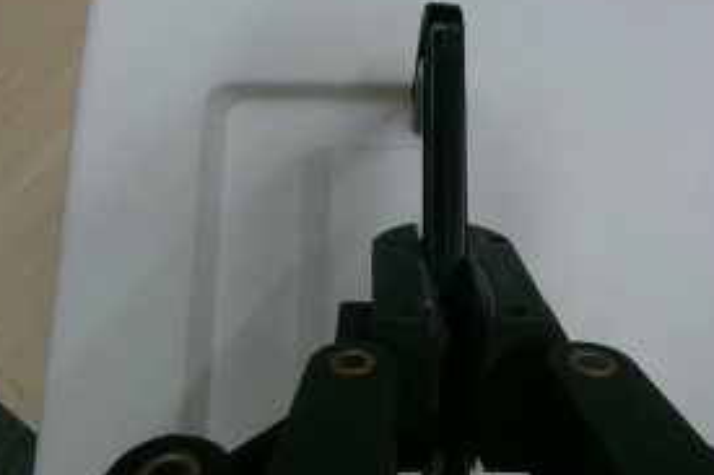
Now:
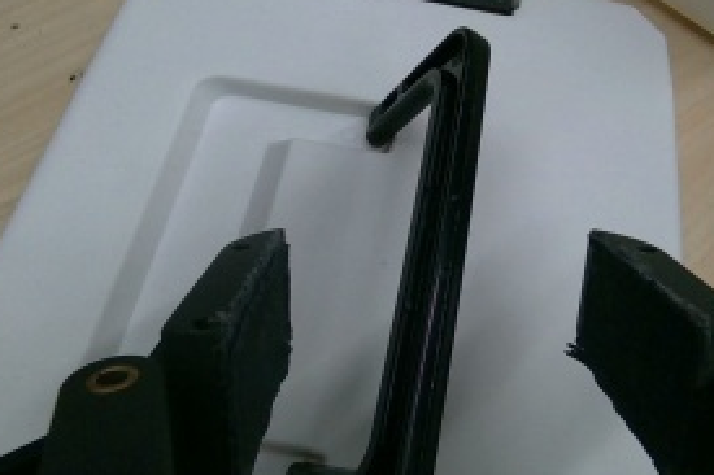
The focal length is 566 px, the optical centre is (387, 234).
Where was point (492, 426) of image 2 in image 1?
hidden
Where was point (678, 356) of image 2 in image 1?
on the gripper
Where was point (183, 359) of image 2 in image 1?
on the gripper
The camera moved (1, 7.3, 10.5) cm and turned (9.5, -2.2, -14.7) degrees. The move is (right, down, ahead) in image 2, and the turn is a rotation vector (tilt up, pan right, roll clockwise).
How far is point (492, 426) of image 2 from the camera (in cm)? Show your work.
Same point in image 1: hidden, so can't triangulate
Depth by eye ≈ 13.4 cm
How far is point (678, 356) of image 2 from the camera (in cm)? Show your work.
Same point in image 1: it moves with the camera, so can't triangulate
Depth by eye ≈ 7.5 cm
